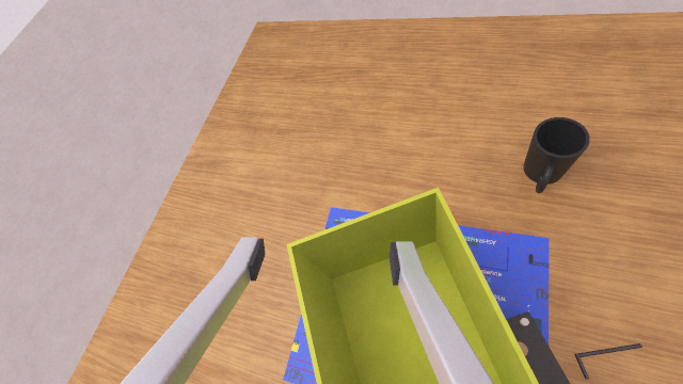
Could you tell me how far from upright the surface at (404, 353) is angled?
90 degrees
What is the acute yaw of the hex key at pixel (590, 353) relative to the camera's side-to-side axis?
9 degrees
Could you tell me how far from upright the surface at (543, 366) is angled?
90 degrees
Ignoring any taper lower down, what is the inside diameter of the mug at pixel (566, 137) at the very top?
0.07 m
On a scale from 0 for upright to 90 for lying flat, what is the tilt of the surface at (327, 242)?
0 degrees
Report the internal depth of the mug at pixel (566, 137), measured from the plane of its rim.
0.09 m
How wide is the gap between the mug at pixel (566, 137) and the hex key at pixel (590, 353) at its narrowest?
0.23 m
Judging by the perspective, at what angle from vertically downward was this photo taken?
30 degrees
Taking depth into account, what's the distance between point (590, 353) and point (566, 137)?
0.32 m
